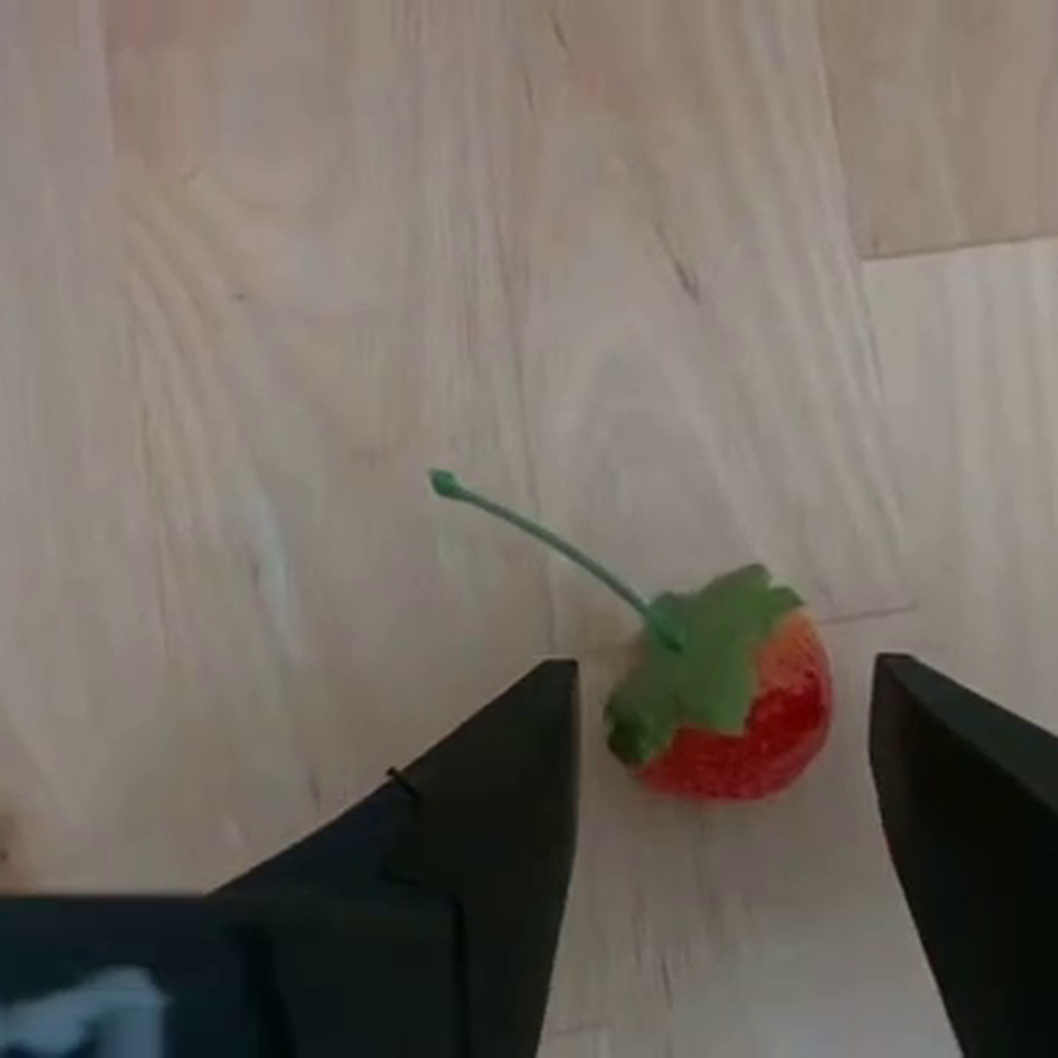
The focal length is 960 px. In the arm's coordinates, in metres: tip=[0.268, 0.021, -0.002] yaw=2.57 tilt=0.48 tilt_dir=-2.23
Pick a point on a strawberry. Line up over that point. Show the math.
Strawberry: at (721, 706)
Spot straight below the gripper: (722, 695)
Error right in the picture ~ 0.000 m
Error up in the picture ~ -0.001 m
Picture right, in the arm's axes = (cos(yaw), sin(yaw)) = (cos(2.57), sin(2.57)) = (-0.841, 0.541)
Picture up, in the arm's axes = (-sin(yaw), cos(yaw)) = (-0.541, -0.841)
Move = error right * picture right + error up * picture up = 0.000 * (-0.841, 0.541) + (-0.001) * (-0.541, -0.841) = (0.001, 0.001) m
Goal = tip + move = (0.268, 0.021) + (0.001, 0.001) = (0.269, 0.022) m
Length of the move = sqrt(0.001**2 + 0.001**2) = 0.001 m
Lined up to begin with (within 0.02 m)? 0.001 < 0.02, so yes
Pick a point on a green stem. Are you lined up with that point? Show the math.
Green stem: at (445, 486)
Spot straight below the gripper: (722, 695)
Error right in the picture ~ -0.033 m
Error up in the picture ~ 0.025 m
Picture right, in the arm's axes = (cos(yaw), sin(yaw)) = (cos(2.57), sin(2.57)) = (-0.841, 0.541)
Picture up, in the arm's axes = (-sin(yaw), cos(yaw)) = (-0.541, -0.841)
Move = error right * picture right + error up * picture up = -0.033 * (-0.841, 0.541) + 0.025 * (-0.541, -0.841) = (0.014, -0.039) m
Goal = tip + move = (0.268, 0.021) + (0.014, -0.039) = (0.282, -0.018) m
Length of the move = sqrt(0.014**2 + (-0.039)**2) = 0.041 m
Lined up (within 0.02 m)? 0.041 >= 0.02, so no
